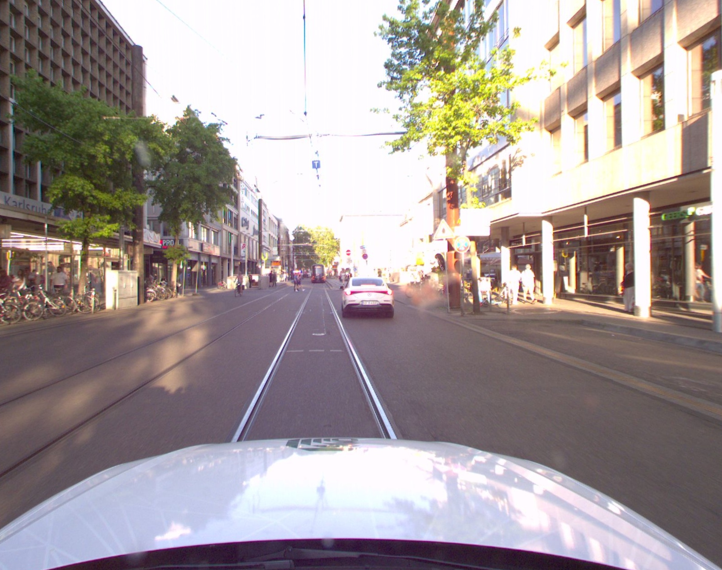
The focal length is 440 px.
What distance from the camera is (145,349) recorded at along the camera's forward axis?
902cm

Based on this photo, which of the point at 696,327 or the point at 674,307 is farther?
the point at 674,307

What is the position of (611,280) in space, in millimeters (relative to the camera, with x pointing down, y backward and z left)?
(-267, -22267, -11682)

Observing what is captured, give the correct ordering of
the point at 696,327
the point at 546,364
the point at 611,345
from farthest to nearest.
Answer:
the point at 696,327 > the point at 611,345 > the point at 546,364

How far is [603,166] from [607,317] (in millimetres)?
5168

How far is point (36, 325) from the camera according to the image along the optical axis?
12155 millimetres

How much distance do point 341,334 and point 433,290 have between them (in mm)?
14633

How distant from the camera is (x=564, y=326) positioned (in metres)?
13.1

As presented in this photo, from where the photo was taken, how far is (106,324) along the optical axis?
41.8 feet

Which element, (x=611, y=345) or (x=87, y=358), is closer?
(x=87, y=358)

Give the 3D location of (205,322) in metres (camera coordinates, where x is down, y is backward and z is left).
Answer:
(1.24, -14.29, 5.26)

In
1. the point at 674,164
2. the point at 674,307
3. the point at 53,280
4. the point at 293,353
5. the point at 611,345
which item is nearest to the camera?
the point at 293,353

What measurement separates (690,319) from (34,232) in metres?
25.0

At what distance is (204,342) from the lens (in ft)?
33.3

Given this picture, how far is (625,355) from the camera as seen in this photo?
880cm

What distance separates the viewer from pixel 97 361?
773 cm

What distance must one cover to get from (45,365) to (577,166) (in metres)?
17.6

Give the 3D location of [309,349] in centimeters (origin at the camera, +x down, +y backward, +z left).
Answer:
(129, -887, 110)

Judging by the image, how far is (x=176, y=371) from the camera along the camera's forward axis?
22.7 ft

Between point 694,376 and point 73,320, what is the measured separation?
1585cm

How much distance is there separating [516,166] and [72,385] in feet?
60.7

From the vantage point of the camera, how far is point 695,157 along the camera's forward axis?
11990 mm

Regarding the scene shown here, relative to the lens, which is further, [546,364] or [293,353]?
[293,353]
